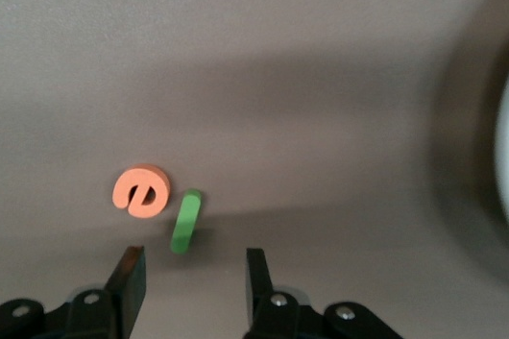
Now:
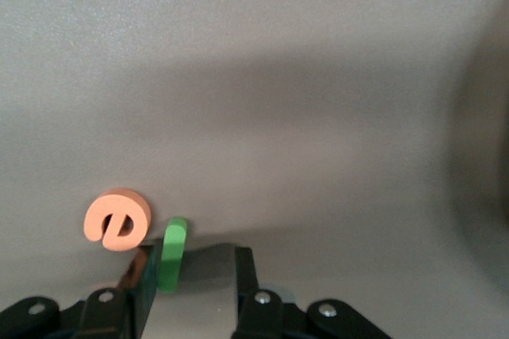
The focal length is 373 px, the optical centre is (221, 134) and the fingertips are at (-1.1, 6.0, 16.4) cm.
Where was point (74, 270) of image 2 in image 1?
[100, 236]
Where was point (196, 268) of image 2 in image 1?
[208, 235]
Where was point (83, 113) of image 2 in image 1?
[113, 97]
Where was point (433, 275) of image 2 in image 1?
[419, 252]
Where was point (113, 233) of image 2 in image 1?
[138, 202]
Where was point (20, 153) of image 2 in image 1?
[58, 130]
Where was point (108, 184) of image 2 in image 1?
[134, 159]
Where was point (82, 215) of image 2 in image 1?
[111, 185]
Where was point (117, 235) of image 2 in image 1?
[141, 204]
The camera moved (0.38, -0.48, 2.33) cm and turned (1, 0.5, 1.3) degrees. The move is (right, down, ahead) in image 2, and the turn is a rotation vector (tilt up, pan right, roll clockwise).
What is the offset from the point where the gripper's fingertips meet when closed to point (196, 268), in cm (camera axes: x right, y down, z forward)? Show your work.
In image 1: (208, 235)
Lens distortion: small
Corrected for the turn = (208, 235) rotated by (-1, -0.5, -1.3) degrees = (207, 242)
Disparity in y = 242 - 268 = -26 px
Pixels from centre = 242 - 134 = 108 px
Depth = (focal length * move down - pixels from centre * move ahead) / disparity = (373 * (-0.48) - 108 * 2.33) / (-26) = (-179.04 - 251.64) / (-26) = -430.68 / (-26) = 16.6 cm
Right of the camera = (x - centre x) * depth / focal length = (196 - 221) * 16.6 / 373 = -1.1 cm
Down from the camera = (y - centre y) * depth / focal length = (268 - 134) * 16.6 / 373 = 6.0 cm
From the fingertips = (right, down, depth) - fingertips = (-1.1, 6.0, 16.6) - (-1.1, 6.0, 16.4) = (0.0, 0.0, 0.2) cm
If I closed now, would that point be between the fingertips? yes
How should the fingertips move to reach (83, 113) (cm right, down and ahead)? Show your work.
In image 1: (113, 97)
Lens distortion: small
Corrected for the turn = (113, 97) rotated by (-1, -0.5, -1.3) degrees = (109, 106)
Disparity in x = 109 - 83 = 26 px
Pixels from centre = 109 - 221 = -112 px
Depth = (focal length * move right - pixels from centre * move ahead) / disparity = (373 * 0.38 - (-112) * 2.33) / 26 = (141.74 - (-260.96)) / 26 = 402.7 / 26 = 15.5 cm
Right of the camera = (x - centre x) * depth / focal length = (83 - 221) * 15.5 / 373 = -5.7 cm
Down from the camera = (y - centre y) * depth / focal length = (113 - 134) * 15.5 / 373 = -0.9 cm
From the fingertips = (right, down, depth) - fingertips = (-5.7, -0.9, 15.5) - (-1.1, 6.0, 16.4) = (-4.6, -6.9, -0.9) cm
If I closed now, would that point be between the fingertips? no
